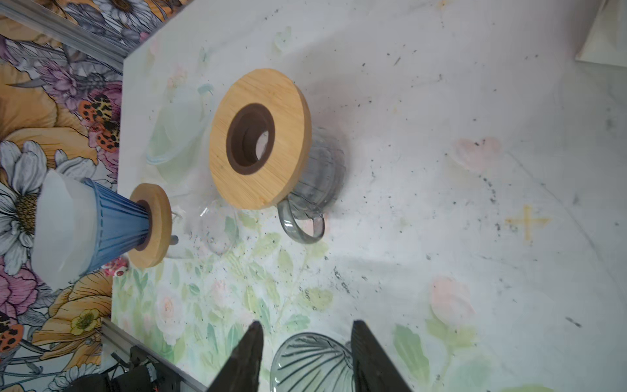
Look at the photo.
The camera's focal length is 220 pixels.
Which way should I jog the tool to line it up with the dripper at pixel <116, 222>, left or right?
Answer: Left
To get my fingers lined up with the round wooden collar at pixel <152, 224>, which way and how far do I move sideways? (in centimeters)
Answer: 17.9 cm left
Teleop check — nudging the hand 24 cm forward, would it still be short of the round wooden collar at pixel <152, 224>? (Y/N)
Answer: N
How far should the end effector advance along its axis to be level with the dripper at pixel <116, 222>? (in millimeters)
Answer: 135 mm
